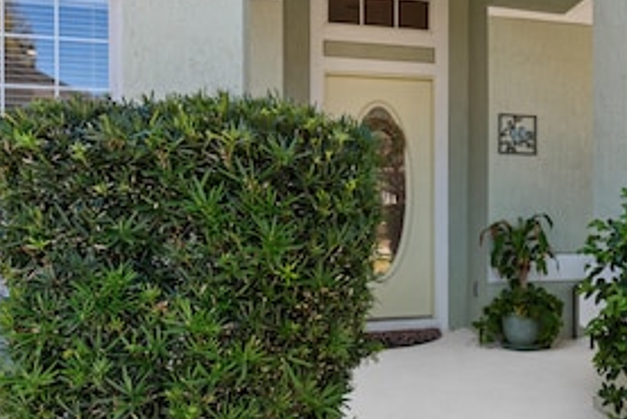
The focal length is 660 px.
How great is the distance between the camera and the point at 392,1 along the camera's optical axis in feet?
20.9

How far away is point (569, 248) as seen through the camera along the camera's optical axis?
5650mm

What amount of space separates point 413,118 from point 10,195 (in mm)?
4595

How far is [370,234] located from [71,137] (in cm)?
95

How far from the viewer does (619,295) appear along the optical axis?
2636 millimetres

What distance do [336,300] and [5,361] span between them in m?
0.98

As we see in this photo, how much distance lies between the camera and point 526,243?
5.30 m

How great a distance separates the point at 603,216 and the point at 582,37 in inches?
107

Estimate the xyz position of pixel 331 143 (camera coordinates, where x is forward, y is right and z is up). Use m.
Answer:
(2.17, 0.07, 0.21)

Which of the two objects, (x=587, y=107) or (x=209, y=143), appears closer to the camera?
(x=209, y=143)

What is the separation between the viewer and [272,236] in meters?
2.07

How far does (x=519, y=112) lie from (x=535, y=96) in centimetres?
21

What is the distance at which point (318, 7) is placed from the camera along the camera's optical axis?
20.3ft

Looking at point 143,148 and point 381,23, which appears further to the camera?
point 381,23

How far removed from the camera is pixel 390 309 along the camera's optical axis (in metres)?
6.36

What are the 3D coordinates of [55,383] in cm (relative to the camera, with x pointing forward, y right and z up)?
(212, -70, -50)

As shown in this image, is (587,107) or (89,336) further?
(587,107)

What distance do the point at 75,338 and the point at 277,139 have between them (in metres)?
0.80

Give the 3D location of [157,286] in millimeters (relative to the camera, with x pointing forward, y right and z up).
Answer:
(2091, -424, -225)

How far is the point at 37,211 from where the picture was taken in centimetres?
217

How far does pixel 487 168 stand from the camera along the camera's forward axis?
5.61 metres
